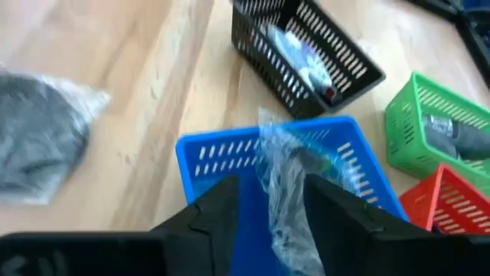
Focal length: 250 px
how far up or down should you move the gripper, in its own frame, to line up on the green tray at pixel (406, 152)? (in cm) 4.9 down
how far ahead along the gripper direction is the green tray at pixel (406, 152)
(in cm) 14.3
